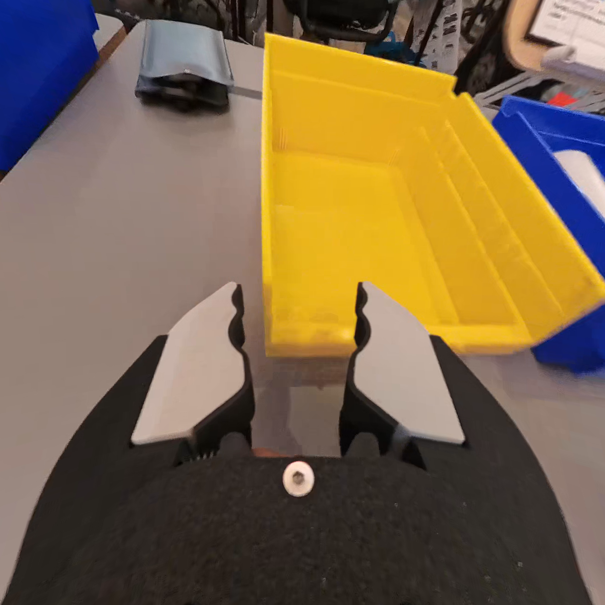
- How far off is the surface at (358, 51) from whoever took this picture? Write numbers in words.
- two thousand one hundred seventy-five millimetres
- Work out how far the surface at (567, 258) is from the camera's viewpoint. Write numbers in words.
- one hundred seventy-four millimetres
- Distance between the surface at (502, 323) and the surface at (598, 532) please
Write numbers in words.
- one hundred fifty-nine millimetres
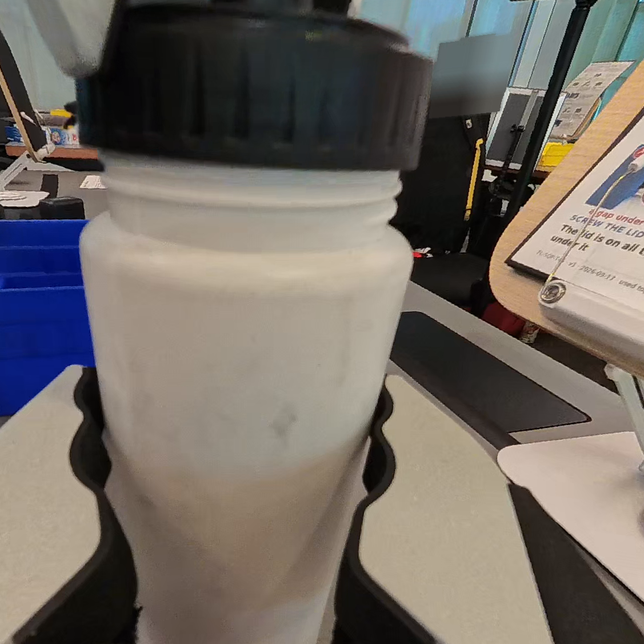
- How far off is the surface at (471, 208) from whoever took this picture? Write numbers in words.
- one thousand nine hundred ninety millimetres
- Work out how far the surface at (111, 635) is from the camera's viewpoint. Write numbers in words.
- sixty-two millimetres
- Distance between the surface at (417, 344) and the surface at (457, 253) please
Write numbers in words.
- one thousand four hundred seventy-seven millimetres
